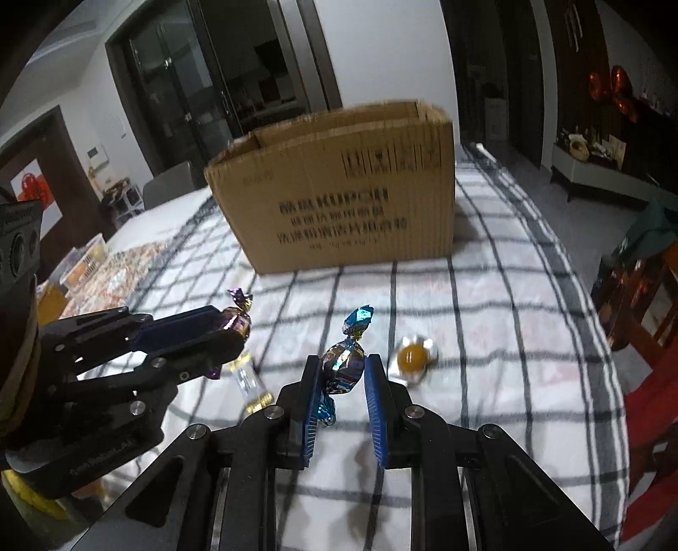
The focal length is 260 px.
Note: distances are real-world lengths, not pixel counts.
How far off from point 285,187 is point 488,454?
23.7cm

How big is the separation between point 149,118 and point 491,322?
93.07 inches

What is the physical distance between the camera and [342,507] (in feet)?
0.437

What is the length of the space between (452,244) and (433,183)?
0.336 ft

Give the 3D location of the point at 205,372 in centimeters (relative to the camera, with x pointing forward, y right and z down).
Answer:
(10.8, -6.6, 3.9)

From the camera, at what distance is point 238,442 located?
0.063 m

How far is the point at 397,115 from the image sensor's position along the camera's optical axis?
0.275m

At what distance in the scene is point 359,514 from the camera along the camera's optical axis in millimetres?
128

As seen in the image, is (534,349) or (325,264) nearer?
(534,349)

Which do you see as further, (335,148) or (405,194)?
(405,194)

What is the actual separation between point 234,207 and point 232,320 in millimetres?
151

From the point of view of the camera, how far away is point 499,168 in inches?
15.78

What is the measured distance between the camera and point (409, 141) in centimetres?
17.8

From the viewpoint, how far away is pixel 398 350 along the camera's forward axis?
20.7cm

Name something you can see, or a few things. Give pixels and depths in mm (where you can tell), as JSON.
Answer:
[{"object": "orange jelly cup", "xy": [412, 356], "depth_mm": 190}, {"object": "open cardboard box", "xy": [343, 187], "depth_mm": 217}, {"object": "purple candy", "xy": [238, 319], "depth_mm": 139}, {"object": "blue-wrapped candy", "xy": [344, 365], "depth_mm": 121}, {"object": "clear-wrapped sweet", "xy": [251, 384]}]

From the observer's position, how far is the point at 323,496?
0.141 m

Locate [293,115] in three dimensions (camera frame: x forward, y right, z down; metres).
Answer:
(2.775, -0.633, -2.283)
